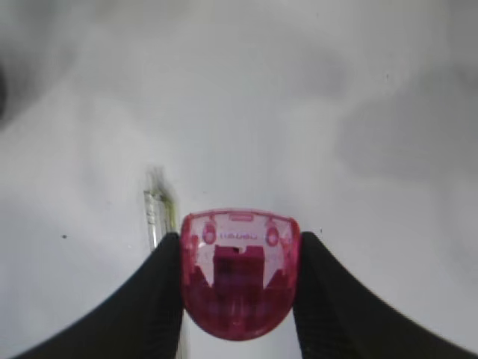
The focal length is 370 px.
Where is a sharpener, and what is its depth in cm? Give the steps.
Location: (239, 271)
Opposite edges: (240, 209), (240, 340)
Span in the image = 340 − 209 = 131 px
Real span ≈ 4.0 cm
Depth = focal length × real span ÷ span in the image = 370 × 4.0 ÷ 131 = 11.3 cm
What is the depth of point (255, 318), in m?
0.109
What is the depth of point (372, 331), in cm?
6.6
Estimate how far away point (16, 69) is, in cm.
22.6
